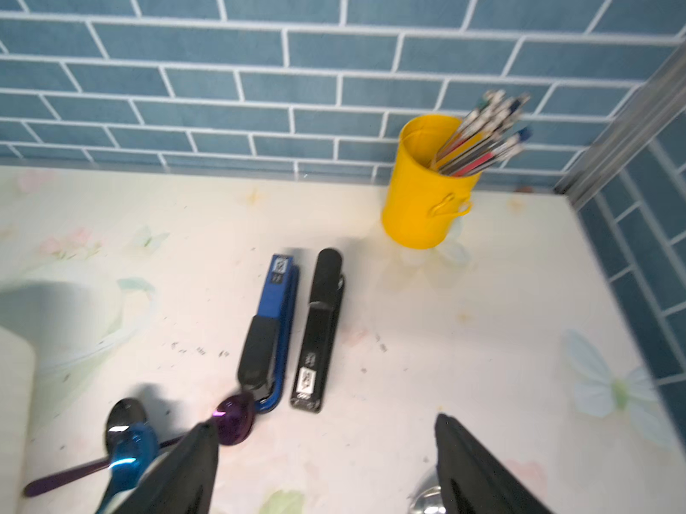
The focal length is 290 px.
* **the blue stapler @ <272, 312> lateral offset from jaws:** 0.043 m to the left
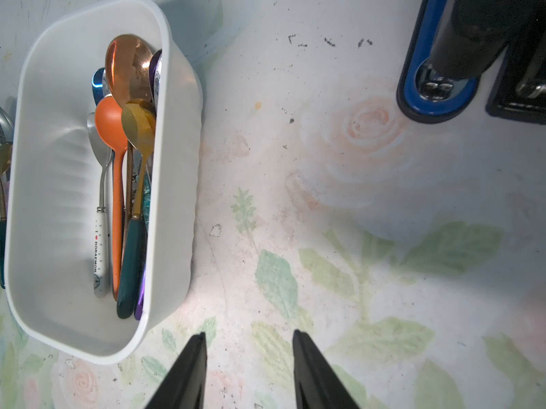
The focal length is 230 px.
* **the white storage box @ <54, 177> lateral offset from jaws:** 0.184 m to the left
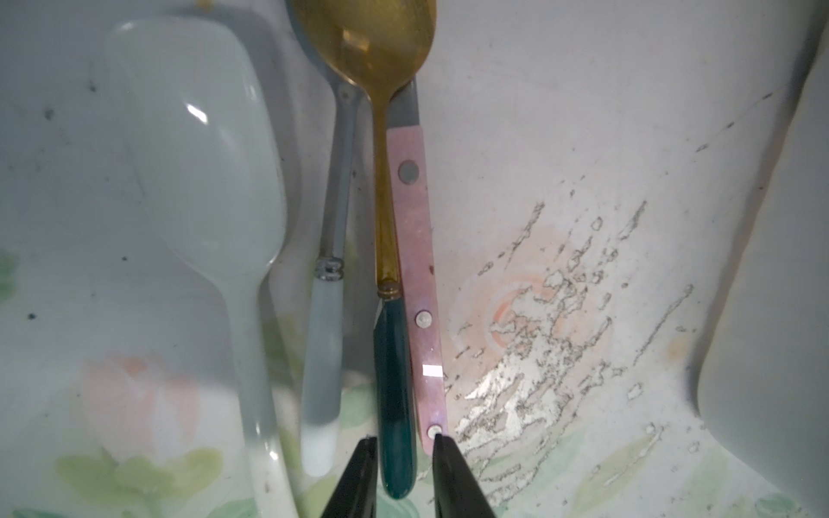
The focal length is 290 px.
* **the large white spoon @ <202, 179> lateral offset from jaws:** 0.056 m to the left
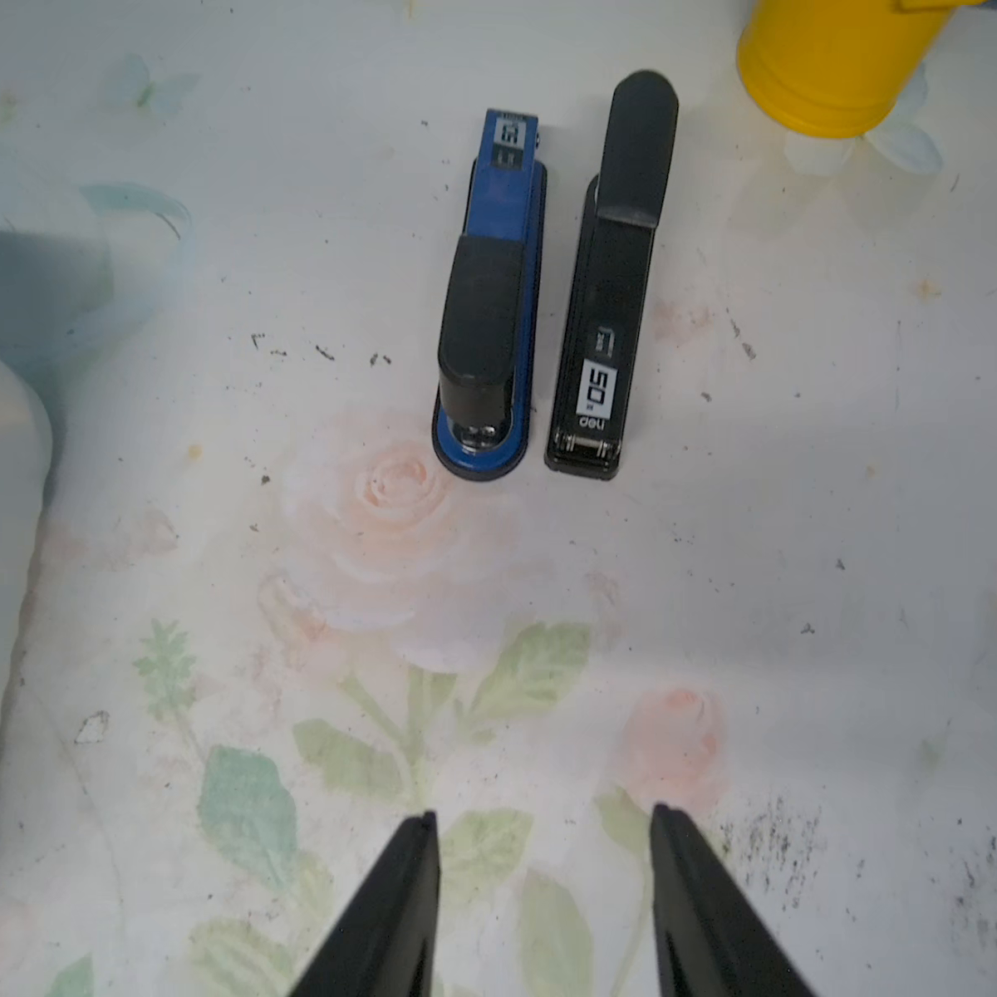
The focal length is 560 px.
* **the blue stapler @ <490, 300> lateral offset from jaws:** 0.014 m to the left
